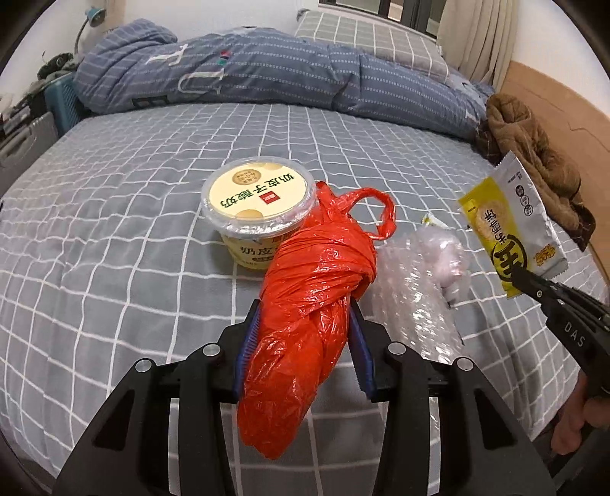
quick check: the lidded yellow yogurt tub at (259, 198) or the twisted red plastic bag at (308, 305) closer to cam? twisted red plastic bag
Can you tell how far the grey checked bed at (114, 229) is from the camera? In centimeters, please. 19.7
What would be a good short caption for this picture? Two black grippers handle packaged items above a grey checked bed.
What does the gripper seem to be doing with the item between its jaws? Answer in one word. Grasping
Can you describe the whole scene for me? A black gripper reaches over a bed covered with a grey sheet patterned with white grid lines, with a red plastic bag between its jaws. A round lidded tub and some clear bubbly wrap lie nearby, while another black gripper on the right holds a yellow and white packet. A rolled blue patterned quilt and a checked pillow are at the far end of the bed.
